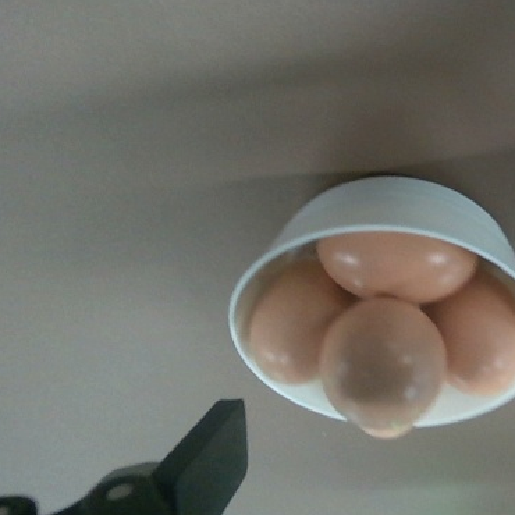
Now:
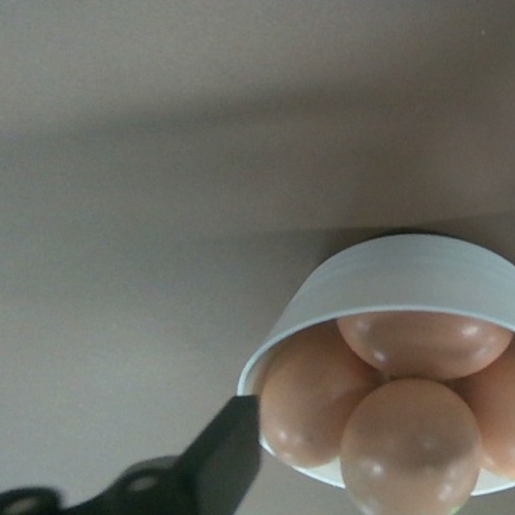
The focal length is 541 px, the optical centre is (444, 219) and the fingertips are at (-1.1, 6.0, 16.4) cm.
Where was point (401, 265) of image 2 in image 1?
[377, 198]
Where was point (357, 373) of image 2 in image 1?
[334, 299]
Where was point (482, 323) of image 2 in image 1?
[450, 252]
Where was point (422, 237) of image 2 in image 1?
[399, 178]
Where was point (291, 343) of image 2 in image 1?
[276, 273]
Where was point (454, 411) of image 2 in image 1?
[421, 325]
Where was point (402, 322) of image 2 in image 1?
[376, 247]
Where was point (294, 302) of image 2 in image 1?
[280, 236]
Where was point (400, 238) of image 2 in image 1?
[378, 179]
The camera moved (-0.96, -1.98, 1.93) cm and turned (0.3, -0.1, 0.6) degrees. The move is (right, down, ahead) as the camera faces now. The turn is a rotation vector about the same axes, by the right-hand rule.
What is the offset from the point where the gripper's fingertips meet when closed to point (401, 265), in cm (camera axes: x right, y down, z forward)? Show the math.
Same point in image 1: (377, 198)
Lens distortion: small
Corrected for the turn = (377, 198) rotated by (-0.3, 0.1, -0.6) degrees = (378, 202)
Shift in y = 202 − 265 = -63 px
Pixels from centre = 202 − 219 = -17 px
Depth = (focal length × move down − pixels from centre × move ahead) ÷ shift = (541 × (-1.98) − (-17) × 1.93) ÷ (-63) = (-1071.18 − (-32.81)) ÷ (-63) = -1038.37 ÷ (-63) = 16.5 cm
Right of the camera = (x − centre x) × depth ÷ focal length = (401 − 444) × 16.5 ÷ 541 = -1.3 cm
Down from the camera = (y − centre y) × depth ÷ focal length = (265 − 219) × 16.5 ÷ 541 = 1.4 cm
From the fingertips = (right, down, depth) − fingertips = (-1.3, 1.4, 16.5) − (-1.1, 6.0, 16.4) = (-0.2, -4.6, 0.1) cm
If I closed now, would that point be between the fingertips? no
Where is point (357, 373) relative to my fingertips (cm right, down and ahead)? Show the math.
Same point in image 1: (334, 299)
Lens distortion: small
Corrected for the turn = (334, 299) rotated by (-0.3, 0.1, -0.6) degrees = (336, 303)
Shift in y = 303 − 373 = -70 px
Pixels from centre = 303 − 219 = 84 px
Depth = (focal length × move down − pixels from centre × move ahead) ÷ shift = (541 × (-1.98) − 84 × 1.93) ÷ (-70) = (-1071.18 − 162.12) ÷ (-70) = -1233.3 ÷ (-70) = 17.6 cm
Right of the camera = (x − centre x) × depth ÷ focal length = (357 − 444) × 17.6 ÷ 541 = -2.8 cm
Down from the camera = (y − centre y) × depth ÷ focal length = (373 − 219) × 17.6 ÷ 541 = 5.0 cm
From the fingertips = (right, down, depth) − fingertips = (-2.8, 5.0, 17.6) − (-1.1, 6.0, 16.4) = (-1.7, -1.0, 1.2) cm
If I closed now, would that point be between the fingertips? maybe
